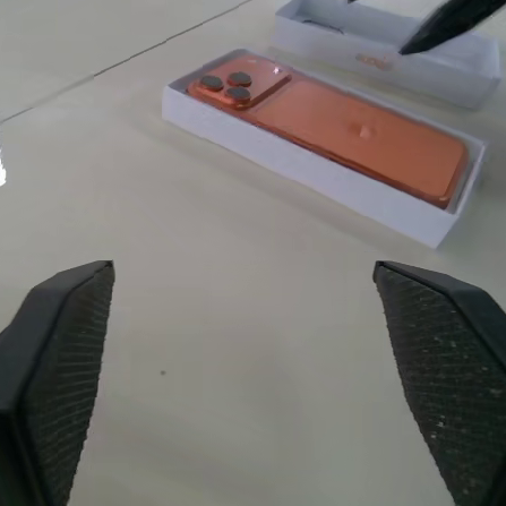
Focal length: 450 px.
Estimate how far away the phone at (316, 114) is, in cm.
26.8
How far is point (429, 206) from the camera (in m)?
0.215
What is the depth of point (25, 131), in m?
0.257
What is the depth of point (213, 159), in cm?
25.9
